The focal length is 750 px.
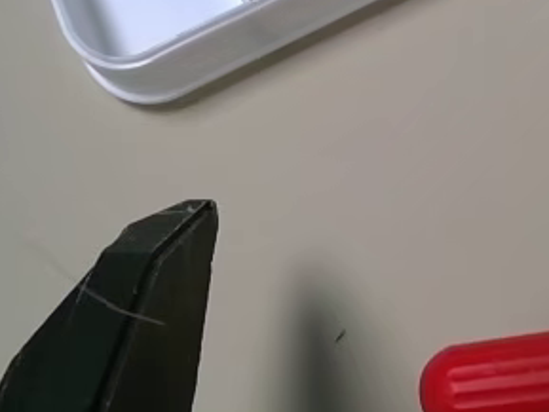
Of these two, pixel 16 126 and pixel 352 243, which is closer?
pixel 352 243

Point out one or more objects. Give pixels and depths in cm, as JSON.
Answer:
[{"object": "marker", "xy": [532, 380], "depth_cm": 12.2}]

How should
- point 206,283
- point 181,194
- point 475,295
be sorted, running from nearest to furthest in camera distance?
point 206,283, point 475,295, point 181,194

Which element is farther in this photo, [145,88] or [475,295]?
[145,88]

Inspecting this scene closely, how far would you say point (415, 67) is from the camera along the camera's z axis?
0.157 m

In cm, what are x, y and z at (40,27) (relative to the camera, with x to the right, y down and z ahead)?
(-5.5, -4.3, 18.5)

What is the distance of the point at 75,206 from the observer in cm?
16.8

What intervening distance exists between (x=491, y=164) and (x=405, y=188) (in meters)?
0.018

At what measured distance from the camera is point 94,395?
77 mm

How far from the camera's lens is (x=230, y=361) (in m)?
0.148

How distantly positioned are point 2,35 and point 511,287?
0.435 feet

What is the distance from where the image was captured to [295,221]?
15.3 cm

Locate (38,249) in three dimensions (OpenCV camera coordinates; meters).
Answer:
(-0.049, 0.009, 0.167)

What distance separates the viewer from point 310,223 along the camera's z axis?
15.3 centimetres

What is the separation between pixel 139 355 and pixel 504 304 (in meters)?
0.077

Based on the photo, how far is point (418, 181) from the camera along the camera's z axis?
0.149m

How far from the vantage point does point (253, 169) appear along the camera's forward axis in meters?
0.159

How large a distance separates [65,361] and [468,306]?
0.082 meters
